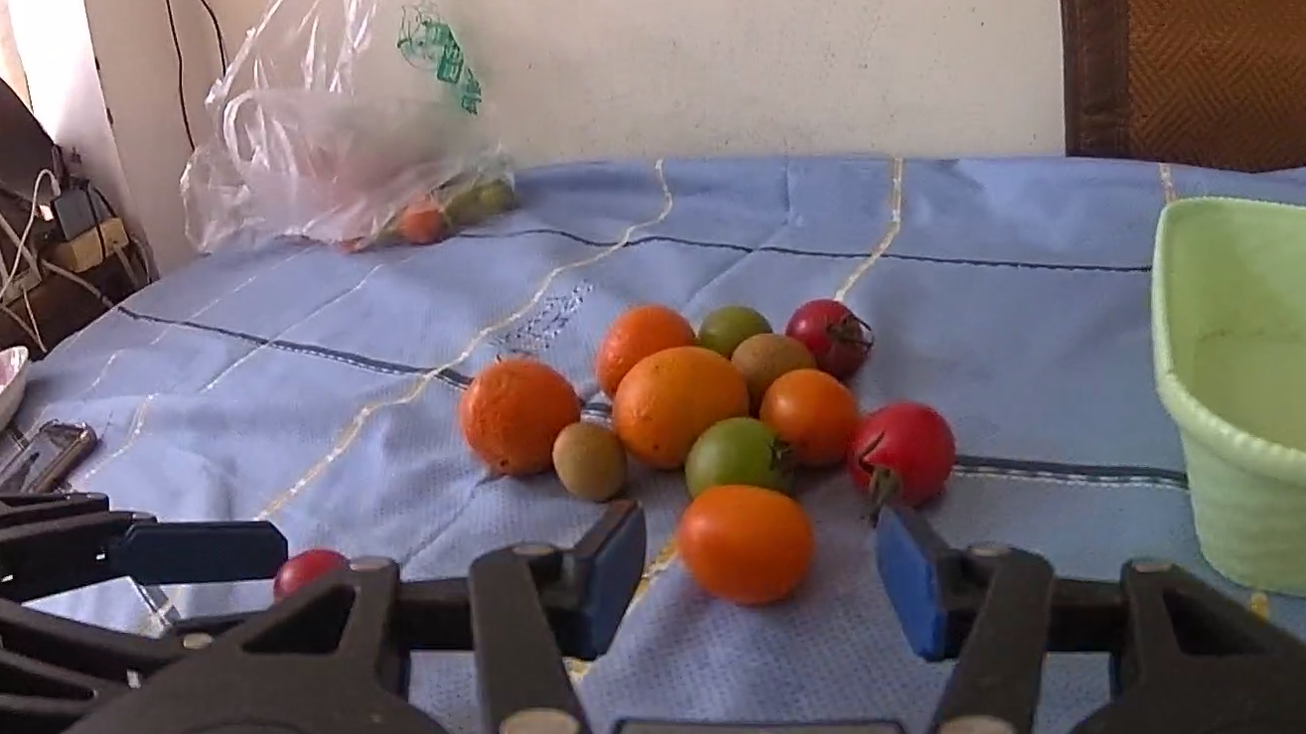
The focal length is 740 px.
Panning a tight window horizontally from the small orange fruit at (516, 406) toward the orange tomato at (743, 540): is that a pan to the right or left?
right

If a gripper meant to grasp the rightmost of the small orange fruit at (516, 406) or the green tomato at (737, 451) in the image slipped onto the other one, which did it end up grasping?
the small orange fruit

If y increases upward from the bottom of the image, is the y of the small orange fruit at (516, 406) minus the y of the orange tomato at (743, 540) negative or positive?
positive

